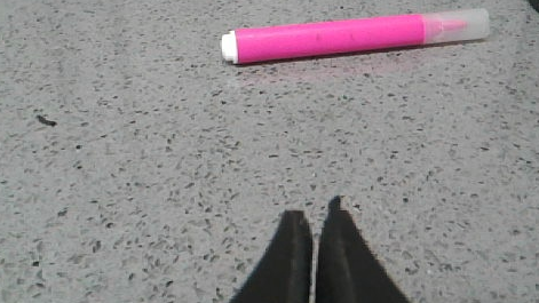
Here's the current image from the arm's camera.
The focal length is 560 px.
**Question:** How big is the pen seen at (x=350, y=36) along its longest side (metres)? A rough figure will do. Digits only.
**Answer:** 0.13

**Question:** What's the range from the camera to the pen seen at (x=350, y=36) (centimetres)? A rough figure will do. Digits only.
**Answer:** 26

